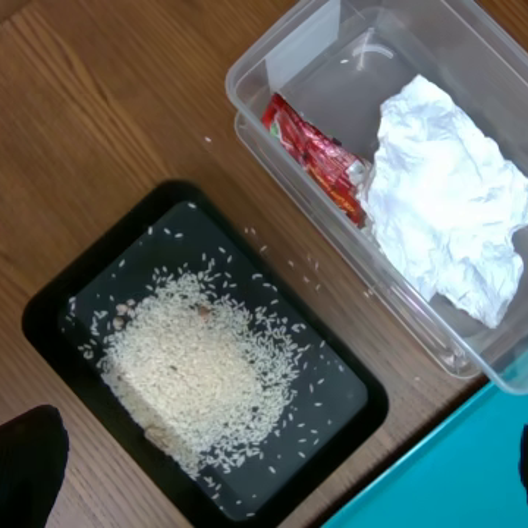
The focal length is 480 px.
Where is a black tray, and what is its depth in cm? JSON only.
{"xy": [172, 232], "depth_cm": 43.4}
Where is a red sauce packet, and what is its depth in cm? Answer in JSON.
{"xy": [329, 163], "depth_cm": 42.8}
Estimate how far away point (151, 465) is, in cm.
41.5
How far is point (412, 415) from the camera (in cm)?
42.6
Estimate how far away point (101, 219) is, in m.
0.43
